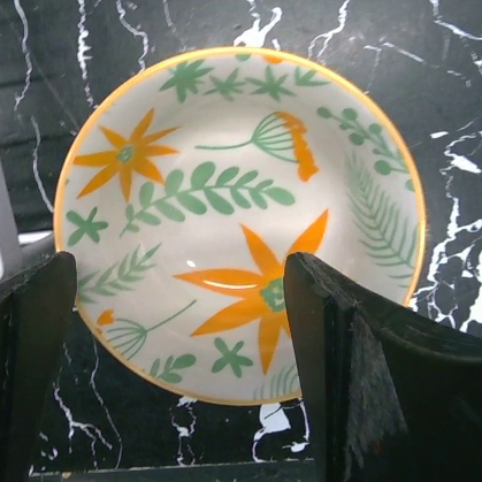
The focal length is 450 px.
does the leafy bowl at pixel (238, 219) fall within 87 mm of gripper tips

yes

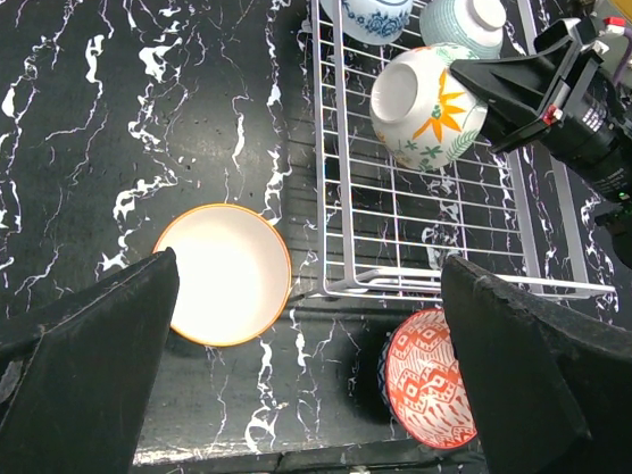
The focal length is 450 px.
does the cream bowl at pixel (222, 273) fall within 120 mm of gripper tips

no

